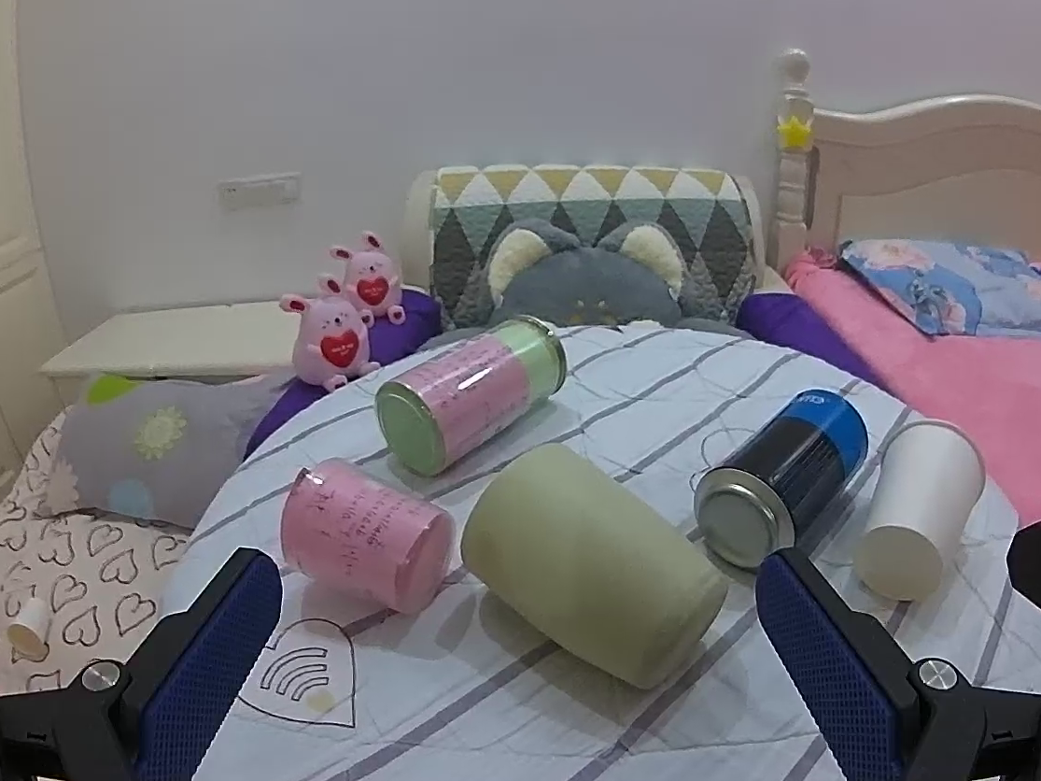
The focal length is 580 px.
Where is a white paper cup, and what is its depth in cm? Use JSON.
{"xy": [918, 508], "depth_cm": 23.0}
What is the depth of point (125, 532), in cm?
90.9
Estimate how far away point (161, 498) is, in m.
0.922
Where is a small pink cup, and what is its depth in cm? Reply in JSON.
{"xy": [365, 546], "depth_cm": 24.7}
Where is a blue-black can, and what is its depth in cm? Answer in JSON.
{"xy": [785, 488], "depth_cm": 26.5}
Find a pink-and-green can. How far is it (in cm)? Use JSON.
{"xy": [470, 394], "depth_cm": 36.3}
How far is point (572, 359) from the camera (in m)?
0.512
